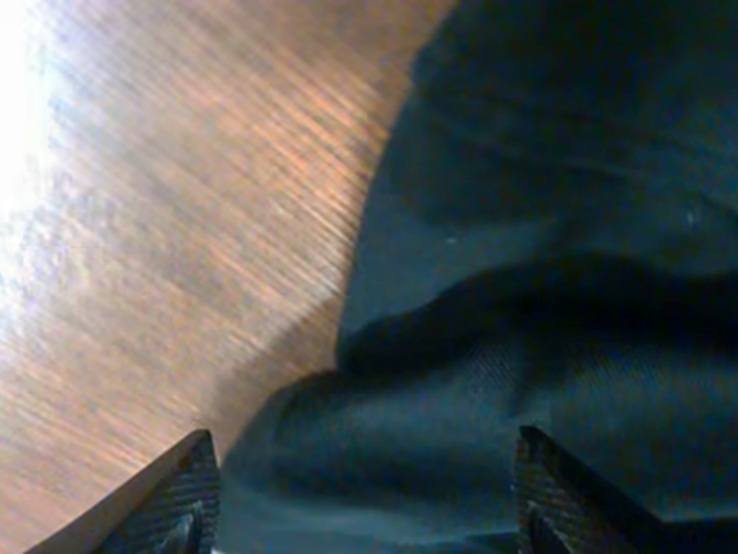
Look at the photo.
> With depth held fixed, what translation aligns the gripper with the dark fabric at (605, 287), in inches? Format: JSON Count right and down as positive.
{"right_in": 1.8, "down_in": -1.1}
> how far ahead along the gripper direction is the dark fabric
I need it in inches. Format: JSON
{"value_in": 0.6}
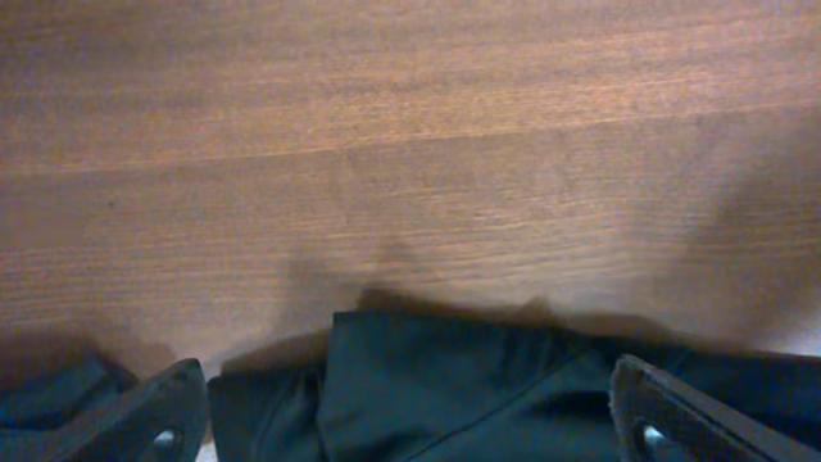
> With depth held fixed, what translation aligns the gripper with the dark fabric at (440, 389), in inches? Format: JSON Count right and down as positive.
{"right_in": 0.7, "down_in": 5.0}
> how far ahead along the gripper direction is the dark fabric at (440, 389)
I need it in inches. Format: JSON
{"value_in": 4.5}
